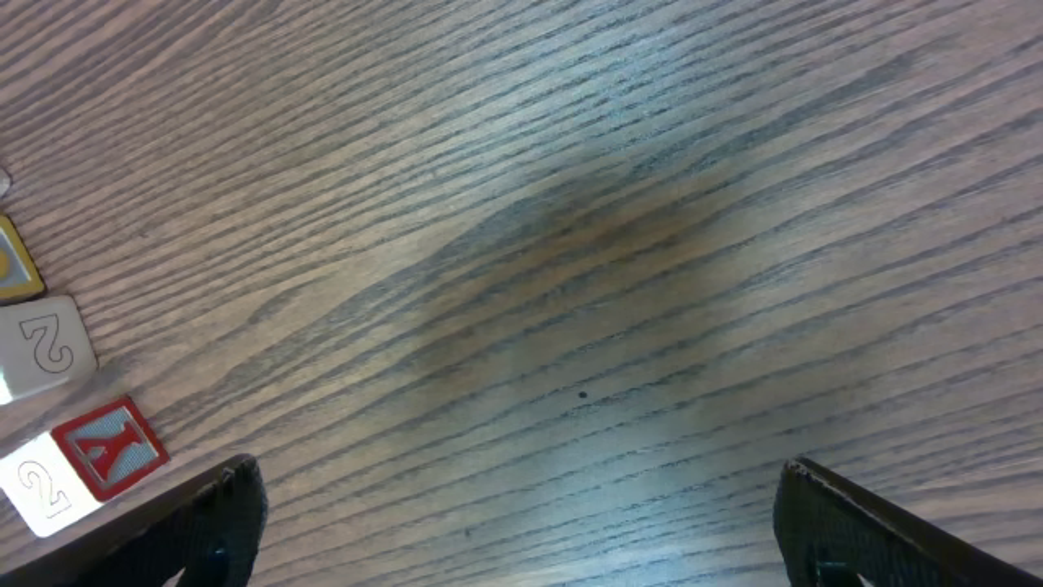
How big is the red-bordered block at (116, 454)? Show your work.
True span ≈ 2.9 cm
Edges: (88, 413), (135, 482)
Span in the image = sqrt((135 - 88)^2 + (482 - 413)^2) = 83 px
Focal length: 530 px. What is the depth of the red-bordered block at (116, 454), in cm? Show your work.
Depth = focal length * true span / span in the image = 530 * 2.9 / 83 = 18.5 cm
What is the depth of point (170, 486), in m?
0.201
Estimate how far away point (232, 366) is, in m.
0.186
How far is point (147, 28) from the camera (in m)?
0.167
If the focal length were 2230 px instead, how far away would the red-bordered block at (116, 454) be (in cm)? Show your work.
Depth = focal length * true span / span in the image = 2230 * 2.9 / 83 = 77.9 cm
